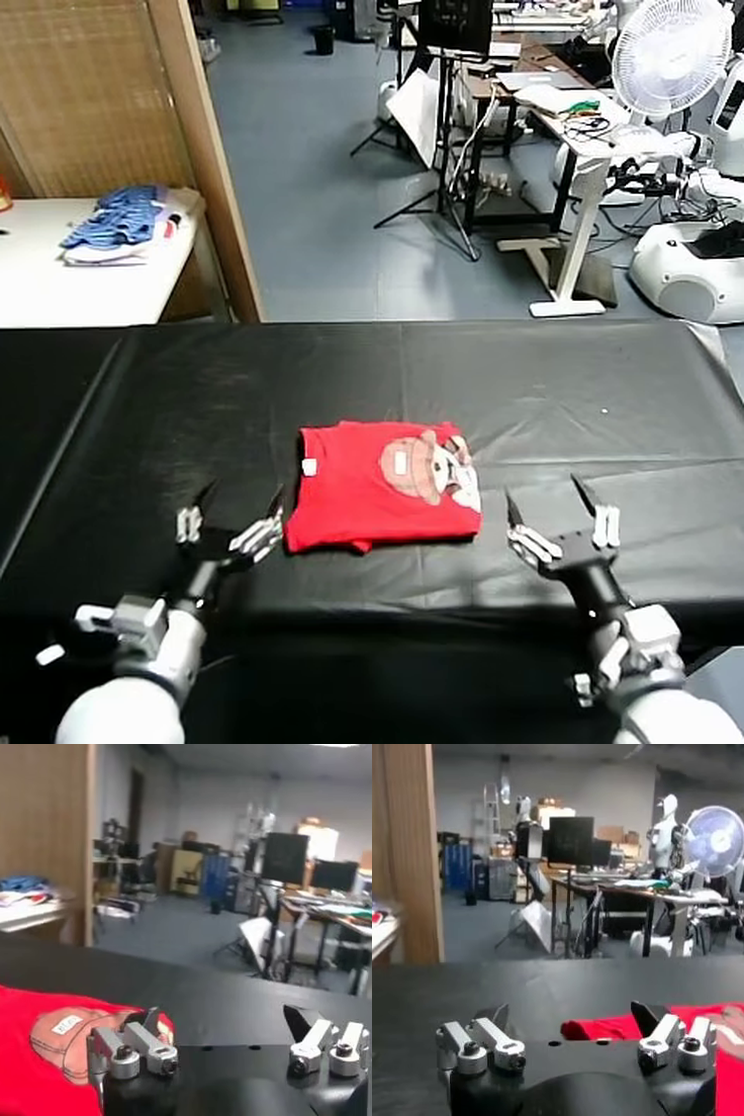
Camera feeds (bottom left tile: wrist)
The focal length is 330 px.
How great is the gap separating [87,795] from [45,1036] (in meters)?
1.422

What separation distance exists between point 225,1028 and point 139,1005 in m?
0.133

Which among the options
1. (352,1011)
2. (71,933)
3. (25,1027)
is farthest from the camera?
(71,933)

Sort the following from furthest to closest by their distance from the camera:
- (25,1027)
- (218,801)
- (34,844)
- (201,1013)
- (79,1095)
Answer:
1. (218,801)
2. (34,844)
3. (201,1013)
4. (25,1027)
5. (79,1095)

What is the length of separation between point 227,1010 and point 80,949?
0.336 meters

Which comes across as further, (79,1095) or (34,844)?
(34,844)

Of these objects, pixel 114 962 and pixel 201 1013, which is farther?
pixel 114 962

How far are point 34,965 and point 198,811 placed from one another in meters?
6.471

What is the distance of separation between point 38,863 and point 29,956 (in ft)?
3.774

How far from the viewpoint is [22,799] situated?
1556mm

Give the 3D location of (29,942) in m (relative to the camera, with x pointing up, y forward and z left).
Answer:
(-0.025, 0.680, 0.309)

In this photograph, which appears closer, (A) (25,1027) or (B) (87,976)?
(A) (25,1027)

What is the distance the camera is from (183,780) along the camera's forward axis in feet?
21.354

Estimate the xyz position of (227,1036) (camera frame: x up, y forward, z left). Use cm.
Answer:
(-14.5, 44.8, -5.7)

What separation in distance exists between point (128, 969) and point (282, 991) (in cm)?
30.0

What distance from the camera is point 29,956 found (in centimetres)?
61.0

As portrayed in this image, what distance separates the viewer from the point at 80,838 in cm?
159.0

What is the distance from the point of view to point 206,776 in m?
6.427

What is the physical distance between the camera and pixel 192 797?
654.1cm

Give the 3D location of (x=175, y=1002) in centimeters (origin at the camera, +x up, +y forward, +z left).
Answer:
(-11.4, 51.9, 1.6)

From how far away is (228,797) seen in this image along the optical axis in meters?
6.441

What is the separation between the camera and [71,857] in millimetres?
1612

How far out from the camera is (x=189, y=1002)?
531 mm
